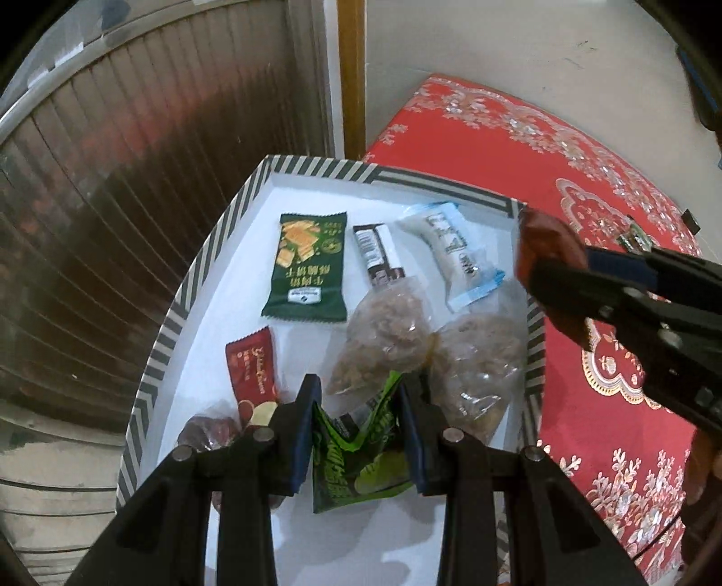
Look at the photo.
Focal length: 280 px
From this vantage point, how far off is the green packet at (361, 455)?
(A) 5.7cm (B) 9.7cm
(B)
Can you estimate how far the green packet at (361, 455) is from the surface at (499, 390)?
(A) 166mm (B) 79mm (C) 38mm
(B)
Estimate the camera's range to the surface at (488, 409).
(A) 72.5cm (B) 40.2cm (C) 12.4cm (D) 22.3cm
(C)
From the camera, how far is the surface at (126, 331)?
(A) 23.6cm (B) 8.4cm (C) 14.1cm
(A)
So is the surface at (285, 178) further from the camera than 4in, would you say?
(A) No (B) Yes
(B)
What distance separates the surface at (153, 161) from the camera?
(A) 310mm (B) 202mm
(B)
